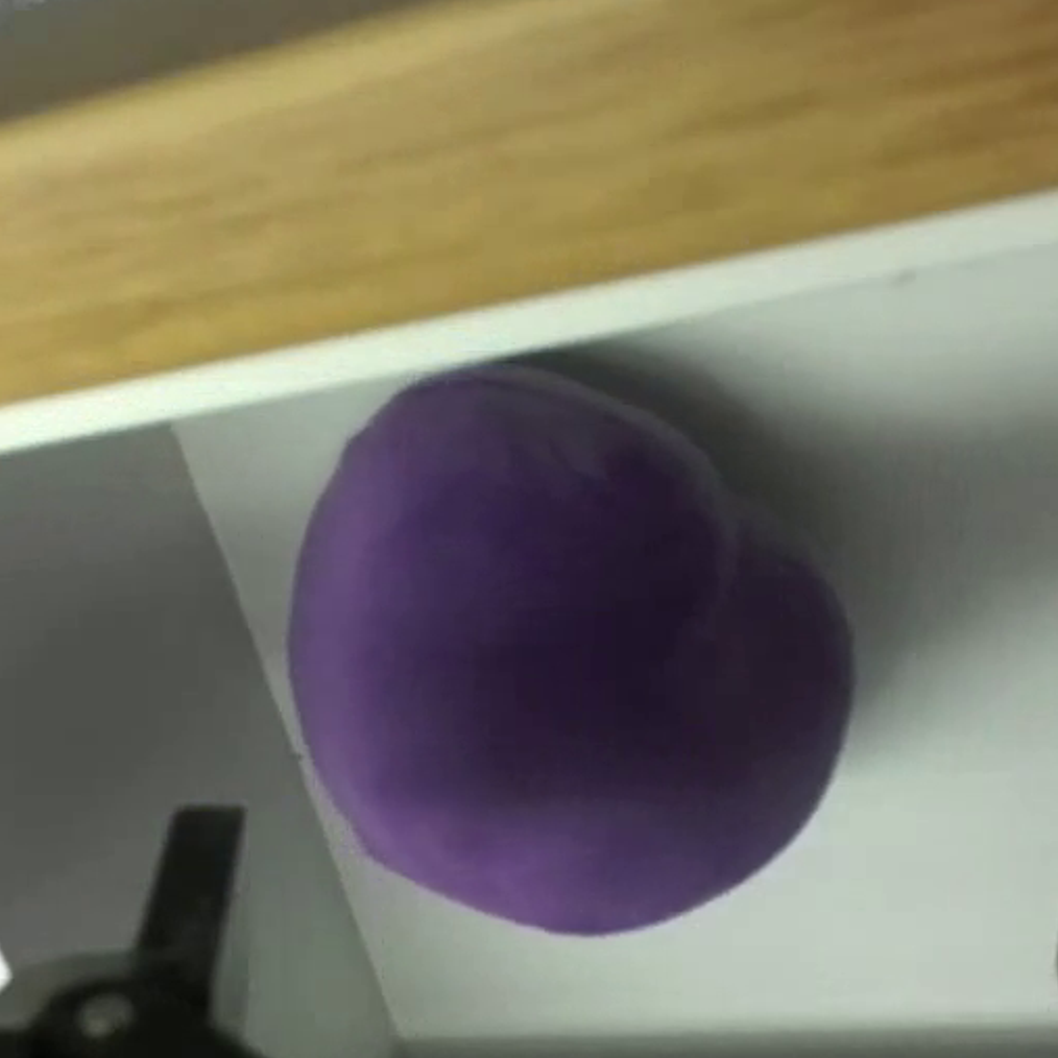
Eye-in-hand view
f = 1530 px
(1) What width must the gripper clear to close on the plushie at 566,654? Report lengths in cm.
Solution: 7.6 centimetres
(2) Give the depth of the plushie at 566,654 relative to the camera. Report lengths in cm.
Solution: 18.5 centimetres
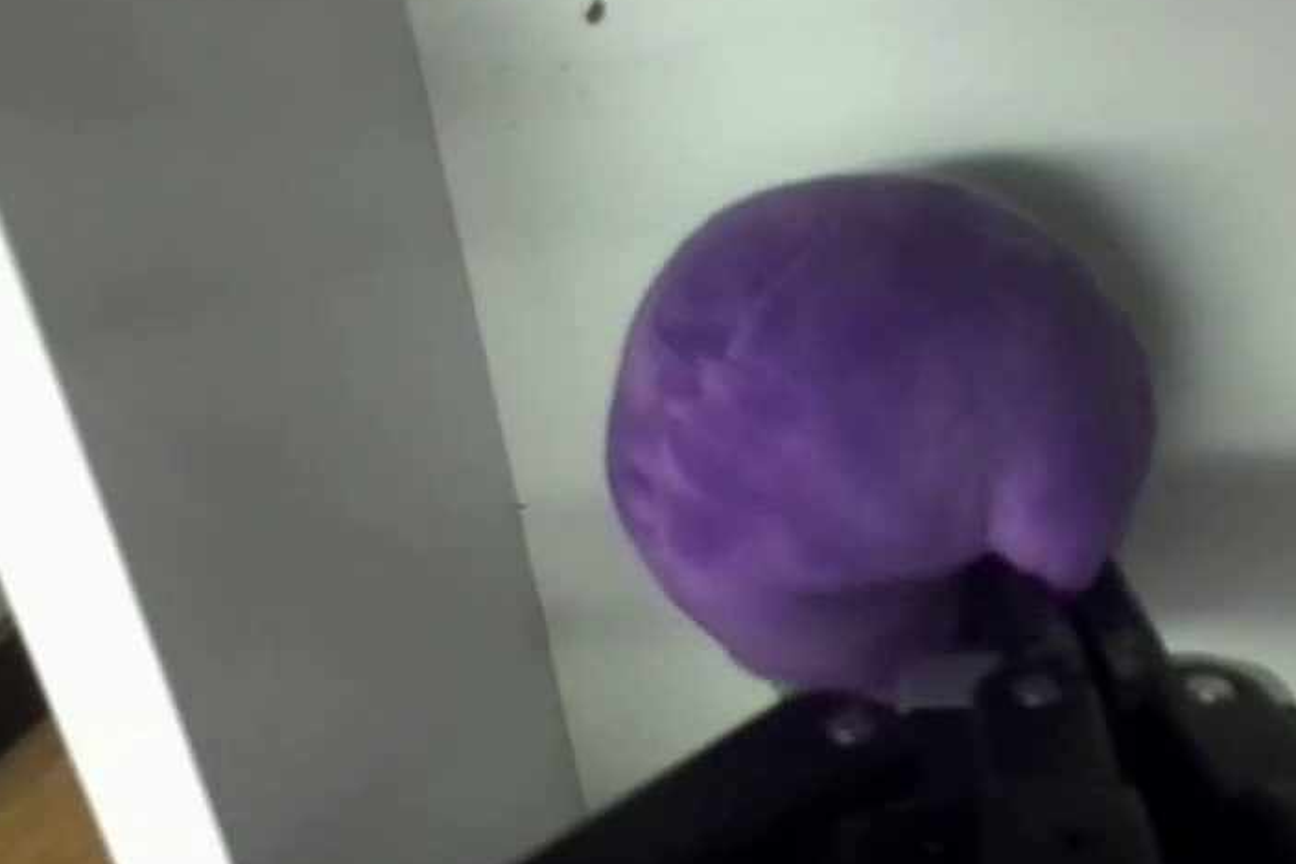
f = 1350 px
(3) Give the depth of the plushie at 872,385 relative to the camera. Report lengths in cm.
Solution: 14.6 centimetres
